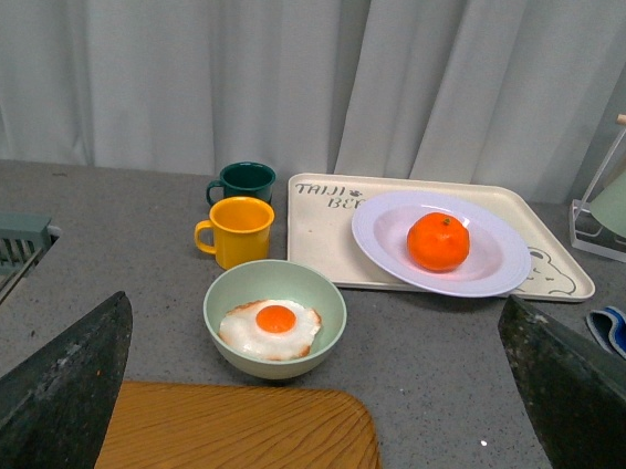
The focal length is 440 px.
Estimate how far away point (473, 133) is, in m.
0.672
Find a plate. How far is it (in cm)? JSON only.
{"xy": [497, 266], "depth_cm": 56.3}
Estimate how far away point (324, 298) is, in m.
0.446
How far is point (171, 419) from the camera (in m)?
0.357
